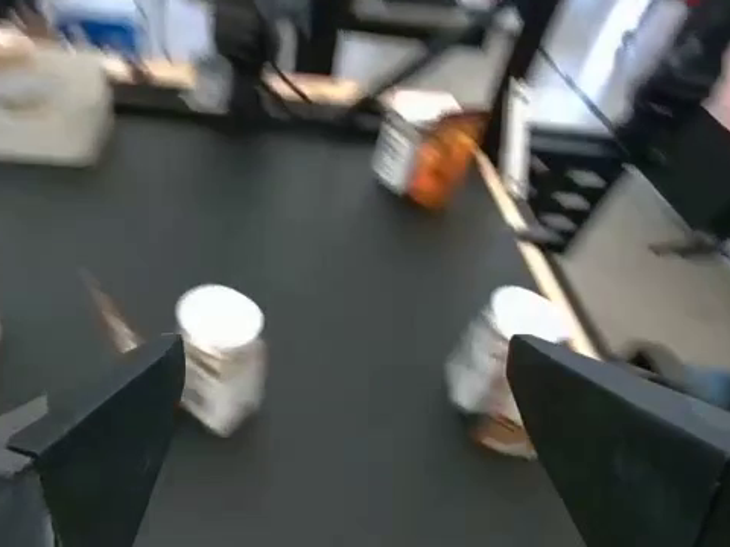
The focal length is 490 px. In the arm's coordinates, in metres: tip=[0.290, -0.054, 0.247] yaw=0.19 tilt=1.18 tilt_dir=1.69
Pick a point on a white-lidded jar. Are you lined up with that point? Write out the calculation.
White-lidded jar: pixel (219, 316)
Going straight down, the gripper lands: below the picture
Offset right in the picture ≈ -0.039 m
Offset up in the picture ≈ 0.140 m
Picture right, in the arm's axes = (cos(yaw), sin(yaw)) = (cos(0.19), sin(0.19)) = (0.982, 0.189)
Picture up, in the arm's axes = (-sin(yaw), cos(yaw)) = (-0.189, 0.982)
Move = offset right · picture right + offset up · picture up = -0.039 · (0.982, 0.189) + 0.140 · (-0.189, 0.982) = (-0.065, 0.130) m
Target = tip + move = (0.290, -0.054) + (-0.065, 0.130) = (0.225, 0.076) m
Length of the move = √((-0.065)² + 0.130²) = 0.145 m
Lined up (within 0.02 m)? 0.145 ≥ 0.02, so no
